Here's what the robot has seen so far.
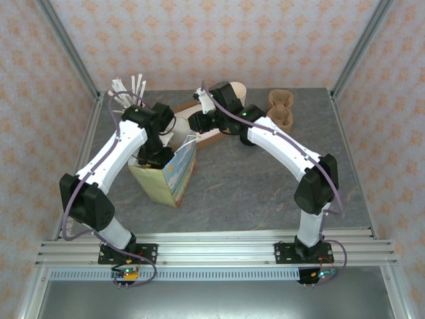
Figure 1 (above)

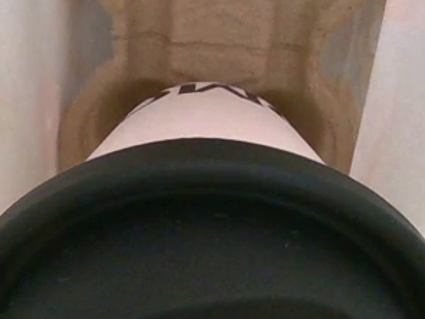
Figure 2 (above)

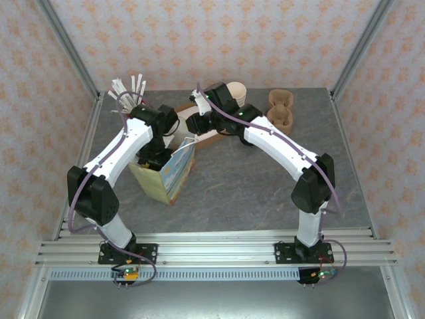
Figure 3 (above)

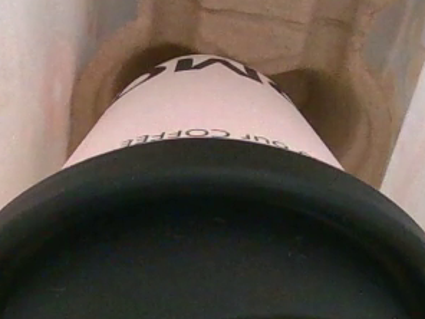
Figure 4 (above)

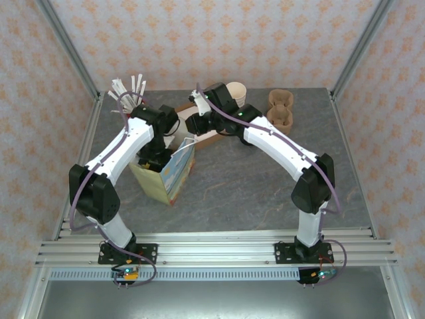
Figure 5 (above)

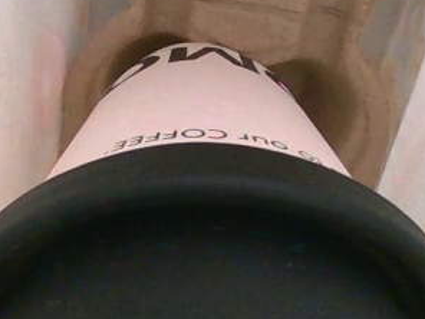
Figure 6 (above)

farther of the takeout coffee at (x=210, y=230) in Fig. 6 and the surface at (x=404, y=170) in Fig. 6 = surface at (x=404, y=170) in Fig. 6
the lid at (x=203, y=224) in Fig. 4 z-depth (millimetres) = 75
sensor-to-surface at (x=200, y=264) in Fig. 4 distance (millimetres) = 69
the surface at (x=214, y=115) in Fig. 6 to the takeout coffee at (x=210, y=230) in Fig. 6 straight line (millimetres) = 35
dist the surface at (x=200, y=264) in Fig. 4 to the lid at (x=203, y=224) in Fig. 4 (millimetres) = 7
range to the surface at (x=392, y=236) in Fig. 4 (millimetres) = 80
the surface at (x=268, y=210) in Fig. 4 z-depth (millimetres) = 79
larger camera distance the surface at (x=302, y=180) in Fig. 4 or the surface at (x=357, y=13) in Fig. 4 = surface at (x=357, y=13) in Fig. 4
